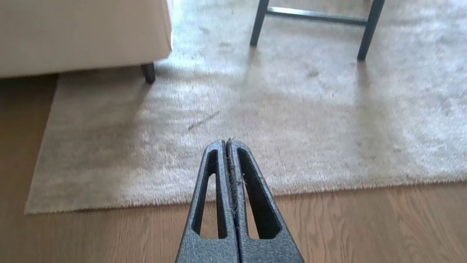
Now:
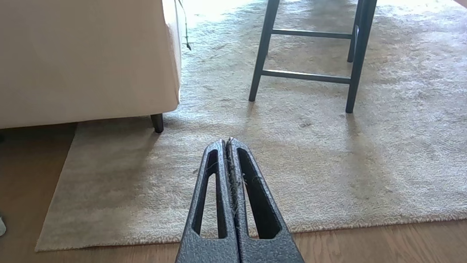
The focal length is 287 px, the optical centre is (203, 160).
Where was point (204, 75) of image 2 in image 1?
[199, 14]
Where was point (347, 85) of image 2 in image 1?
[361, 27]
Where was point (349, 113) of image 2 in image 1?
[361, 60]
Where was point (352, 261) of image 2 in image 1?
[353, 224]
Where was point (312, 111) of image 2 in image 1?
[320, 58]
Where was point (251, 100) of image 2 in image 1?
[252, 45]
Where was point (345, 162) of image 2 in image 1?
[352, 118]
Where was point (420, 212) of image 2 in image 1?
[428, 173]
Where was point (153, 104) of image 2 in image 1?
[140, 52]
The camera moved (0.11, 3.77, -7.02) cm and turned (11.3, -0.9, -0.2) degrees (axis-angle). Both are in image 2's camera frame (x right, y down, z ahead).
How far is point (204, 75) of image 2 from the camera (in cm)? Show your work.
Match in image 1: (199, 14)
Lens distortion: small
Without the rotation = (199, 14) rotated by (-11.3, 0.9, 0.2) degrees = (204, 80)
Disparity in y = 80 - 75 = 5 px, too small to triangulate
Depth by eye ~ 131.0 cm
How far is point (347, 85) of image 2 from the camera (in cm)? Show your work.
Match in image 1: (361, 27)
Lens distortion: small
Without the rotation = (361, 27) rotated by (-11.3, 0.9, 0.2) degrees = (356, 90)
Disparity in x = 356 - 347 = 9 px, too small to triangulate
Depth by eye ~ 119.1 cm
